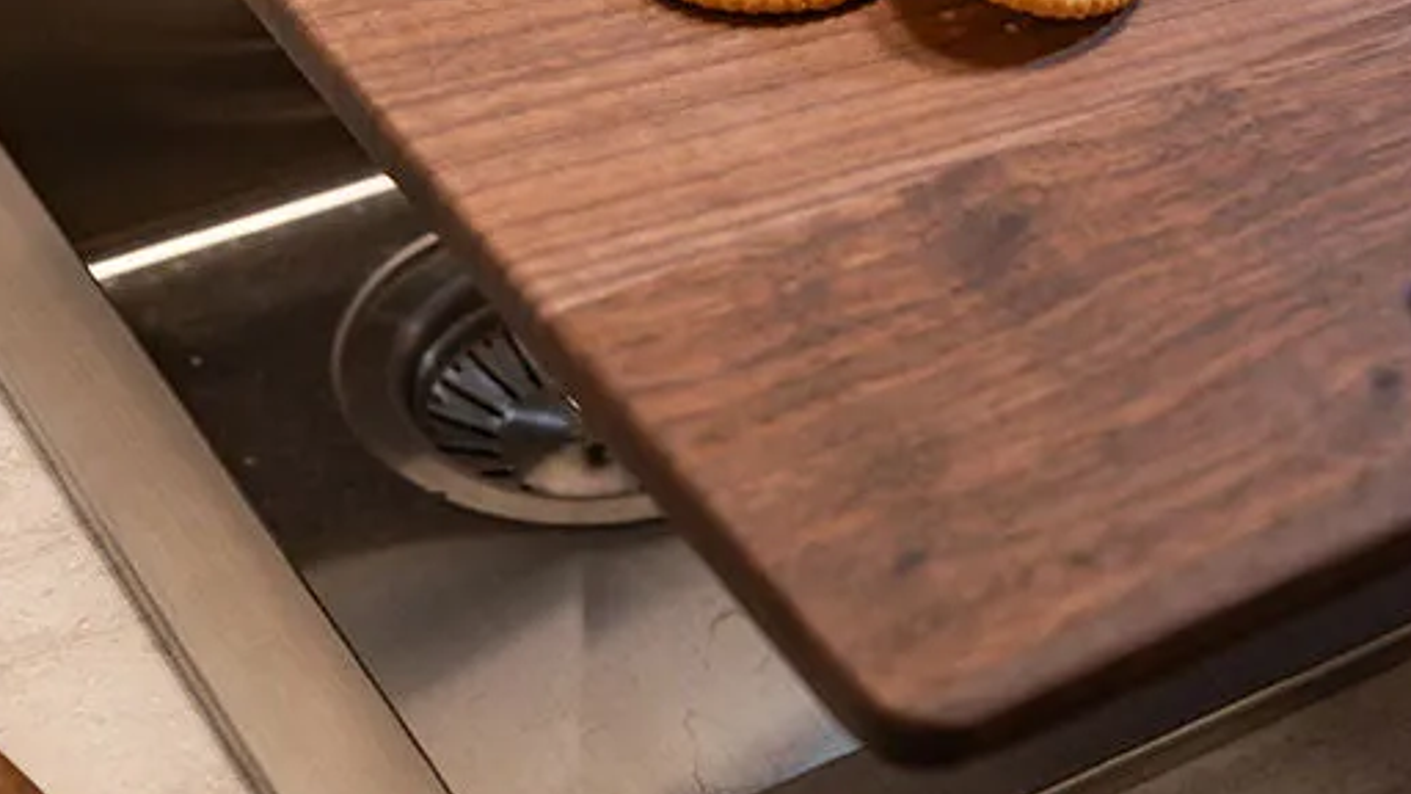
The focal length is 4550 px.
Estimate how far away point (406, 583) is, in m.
1.009
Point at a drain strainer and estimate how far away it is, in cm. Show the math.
Location: (469, 401)
Opposite edges: (356, 299), (615, 527)
Apparent size = √((615 - 356)² + (527 - 299)²) = 345 px
Actual size ≈ 8.1 cm
Depth = focal length · actual size / apparent size = 4550 · 8.1 / 345 = 106.8 cm
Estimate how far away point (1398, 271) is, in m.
0.772
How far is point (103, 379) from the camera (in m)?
0.876
